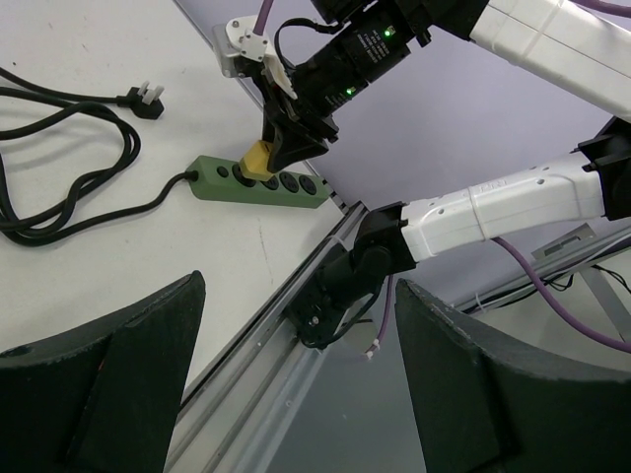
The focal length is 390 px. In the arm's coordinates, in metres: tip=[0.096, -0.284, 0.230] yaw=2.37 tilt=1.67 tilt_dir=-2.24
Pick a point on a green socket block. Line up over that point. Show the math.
Green socket block: at (222, 182)
Spot straight below the gripper: (80, 436)
Offset right in the image ≈ 0.025 m
Offset up in the image ≈ 0.288 m
Image right, in the arm's axes = (cos(yaw), sin(yaw)) = (cos(2.37), sin(2.37)) = (-0.717, 0.697)
Image up, in the arm's axes = (-sin(yaw), cos(yaw)) = (-0.697, -0.717)
Move = offset right · image right + offset up · image up = 0.025 · (-0.717, 0.697) + 0.288 · (-0.697, -0.717) = (-0.219, -0.189) m
Target = tip + move = (0.096, -0.284) + (-0.219, -0.189) = (-0.123, -0.473) m
Distance to move = √((-0.219)² + (-0.189)²) = 0.289 m
Lined up to begin with (within 0.02 m)? 0.289 ≥ 0.02, so no
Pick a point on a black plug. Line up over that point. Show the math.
Black plug: at (141, 99)
Spot straight below the gripper: (80, 436)
Offset right in the image ≈ -0.098 m, after correcting for the viewing angle (in raw pixels, the point is right of the landing spot)
Offset up in the image ≈ 0.348 m
Image right, in the arm's axes = (cos(yaw), sin(yaw)) = (cos(2.37), sin(2.37)) = (-0.717, 0.697)
Image up, in the arm's axes = (-sin(yaw), cos(yaw)) = (-0.697, -0.717)
Move = offset right · image right + offset up · image up = -0.098 · (-0.717, 0.697) + 0.348 · (-0.697, -0.717) = (-0.172, -0.318) m
Target = tip + move = (0.096, -0.284) + (-0.172, -0.318) = (-0.076, -0.602) m
Distance to move = √((-0.172)² + (-0.318)²) = 0.362 m
Lined up to begin with (within 0.02 m)? 0.362 ≥ 0.02, so no
